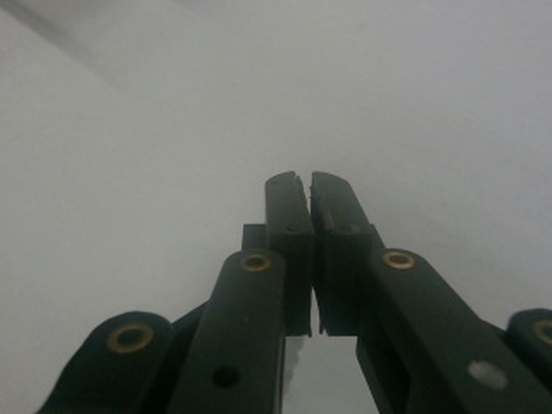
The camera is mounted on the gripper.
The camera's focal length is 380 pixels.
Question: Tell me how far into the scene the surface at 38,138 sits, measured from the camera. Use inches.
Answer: Around 7.8 inches.

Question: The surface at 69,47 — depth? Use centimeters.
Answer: Around 22.2 centimeters.

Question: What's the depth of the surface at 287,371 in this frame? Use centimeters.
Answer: Around 14.9 centimeters.

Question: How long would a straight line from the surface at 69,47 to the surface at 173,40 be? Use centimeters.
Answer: Around 6.3 centimeters.

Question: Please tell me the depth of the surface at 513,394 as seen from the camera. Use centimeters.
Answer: Around 4.5 centimeters.

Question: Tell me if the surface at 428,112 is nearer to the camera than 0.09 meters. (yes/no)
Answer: No.

